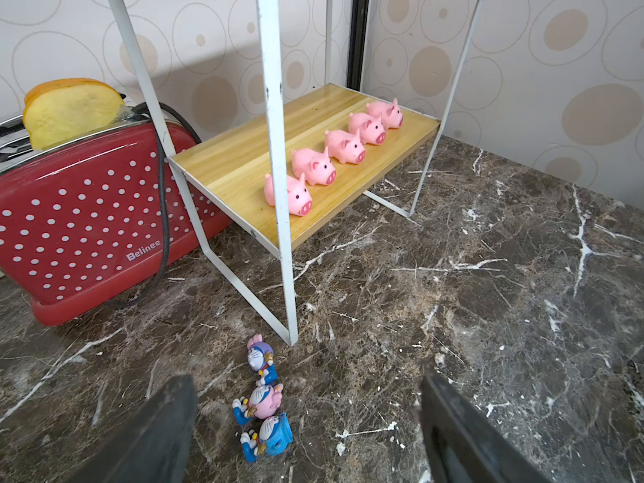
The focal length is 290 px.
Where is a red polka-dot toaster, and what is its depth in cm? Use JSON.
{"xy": [58, 216], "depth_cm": 30.6}
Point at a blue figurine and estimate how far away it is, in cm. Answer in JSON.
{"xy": [273, 441], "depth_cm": 26.4}
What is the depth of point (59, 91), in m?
0.309
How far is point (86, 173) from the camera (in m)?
0.305
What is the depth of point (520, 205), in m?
0.509
